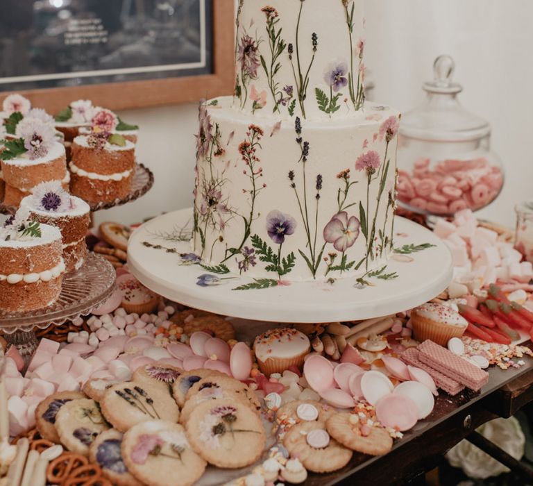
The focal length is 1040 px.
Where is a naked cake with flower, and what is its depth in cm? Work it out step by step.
Pixel: (102, 161)
Edge pixels: (98, 201), (106, 110)
Apparent size = √((106 - 98)² + (201 - 110)²) = 91 px
Physical size ≈ 10.3 cm
Distance from the camera = focal length × physical size / apparent size = 1040 × 10.3 / 91 = 117.7 cm
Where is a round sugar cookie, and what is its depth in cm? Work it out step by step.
Pixel: (161, 455)
Edge pixels: (124, 436), (202, 474)
Apparent size = √((202 - 124)² + (474 - 436)²) = 87 px
Physical size ≈ 7.4 cm
Distance from the camera = focal length × physical size / apparent size = 1040 × 7.4 / 87 = 88.5 cm
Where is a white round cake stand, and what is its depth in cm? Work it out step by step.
Pixel: (291, 297)
Edge pixels: (130, 269), (444, 286)
Apparent size = √((444 - 130)² + (286 - 269)²) = 314 px
Physical size ≈ 31.1 cm
Distance from the camera = focal length × physical size / apparent size = 1040 × 31.1 / 314 = 103.0 cm
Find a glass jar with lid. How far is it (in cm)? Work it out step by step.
Pixel: (446, 153)
Edge pixels: (436, 58), (450, 215)
Apparent size = √((450 - 436)² + (215 - 58)²) = 158 px
Physical size ≈ 21.3 cm
Distance from the camera = focal length × physical size / apparent size = 1040 × 21.3 / 158 = 140.2 cm
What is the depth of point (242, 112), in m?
1.070
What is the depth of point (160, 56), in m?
1.421
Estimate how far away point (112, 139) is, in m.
1.175
